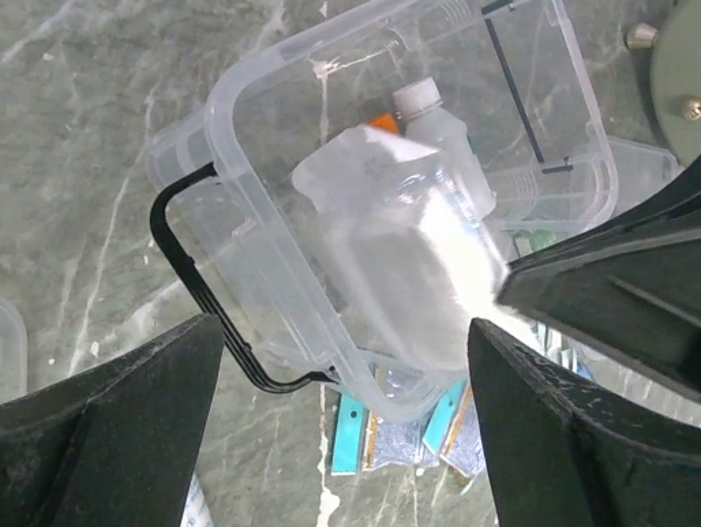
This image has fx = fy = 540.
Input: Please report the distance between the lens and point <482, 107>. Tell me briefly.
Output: Maybe 40.9 centimetres.
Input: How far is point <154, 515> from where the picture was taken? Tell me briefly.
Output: Depth: 10.5 centimetres.
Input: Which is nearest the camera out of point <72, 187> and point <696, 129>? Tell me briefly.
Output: Point <72, 187> is the nearer one.
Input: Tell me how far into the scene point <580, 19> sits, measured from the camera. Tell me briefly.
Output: Maybe 49.4 centimetres.
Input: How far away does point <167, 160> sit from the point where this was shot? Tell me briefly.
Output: The camera is 29.2 centimetres from point <167, 160>.
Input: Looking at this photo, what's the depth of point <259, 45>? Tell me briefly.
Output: Somewhere near 32.1 centimetres.
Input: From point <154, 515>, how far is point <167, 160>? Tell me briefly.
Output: Approximately 22.3 centimetres.
